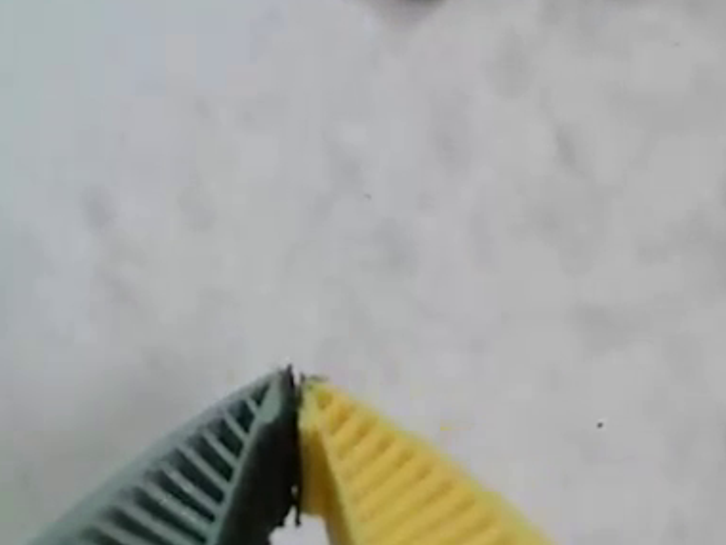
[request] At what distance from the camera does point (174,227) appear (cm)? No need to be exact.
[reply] 19
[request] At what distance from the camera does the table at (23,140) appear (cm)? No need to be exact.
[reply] 20
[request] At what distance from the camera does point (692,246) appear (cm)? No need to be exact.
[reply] 17
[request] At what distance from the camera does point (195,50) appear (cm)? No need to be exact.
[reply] 20
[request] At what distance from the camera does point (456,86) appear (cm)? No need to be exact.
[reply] 19
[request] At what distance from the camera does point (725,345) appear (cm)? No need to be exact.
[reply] 16
